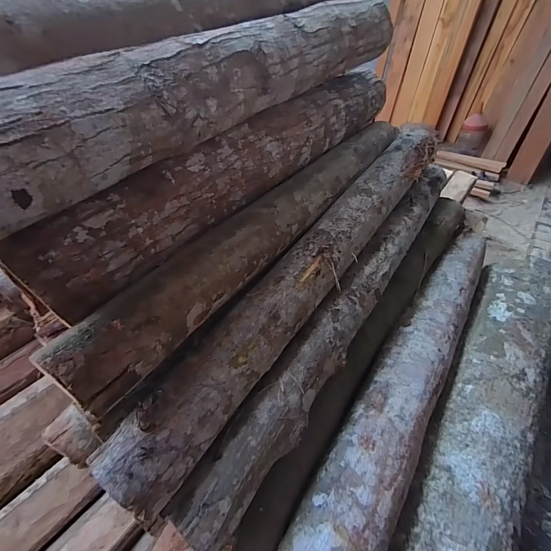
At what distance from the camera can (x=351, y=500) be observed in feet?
1.53

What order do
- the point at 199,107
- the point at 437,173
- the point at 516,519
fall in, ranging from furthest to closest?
the point at 437,173, the point at 516,519, the point at 199,107

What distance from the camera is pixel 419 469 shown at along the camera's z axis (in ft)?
1.85

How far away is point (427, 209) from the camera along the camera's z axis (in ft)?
2.81

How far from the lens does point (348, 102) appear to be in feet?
2.77

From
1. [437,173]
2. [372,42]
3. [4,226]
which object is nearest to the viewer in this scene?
[4,226]

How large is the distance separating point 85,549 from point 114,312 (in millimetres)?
586

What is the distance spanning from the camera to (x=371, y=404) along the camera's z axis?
0.58m

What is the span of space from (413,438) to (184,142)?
0.65 metres

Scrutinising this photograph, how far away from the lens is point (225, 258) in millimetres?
516

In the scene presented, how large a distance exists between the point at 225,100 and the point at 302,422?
21.90 inches

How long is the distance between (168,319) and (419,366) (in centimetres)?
52.6

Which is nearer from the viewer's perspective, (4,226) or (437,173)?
(4,226)

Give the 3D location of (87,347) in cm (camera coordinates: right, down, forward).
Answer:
(-24.0, 9.2, 38.1)

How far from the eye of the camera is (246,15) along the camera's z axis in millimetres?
623

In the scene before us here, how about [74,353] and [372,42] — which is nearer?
[74,353]

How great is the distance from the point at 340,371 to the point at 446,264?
1.666 feet

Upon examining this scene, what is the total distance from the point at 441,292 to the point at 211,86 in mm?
730

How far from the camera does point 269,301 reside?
1.744 feet

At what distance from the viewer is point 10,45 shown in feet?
1.26

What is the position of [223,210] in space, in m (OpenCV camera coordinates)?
(-0.105, -0.131, 0.602)

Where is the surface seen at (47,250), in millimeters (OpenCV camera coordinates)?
(-306, -34, 399)
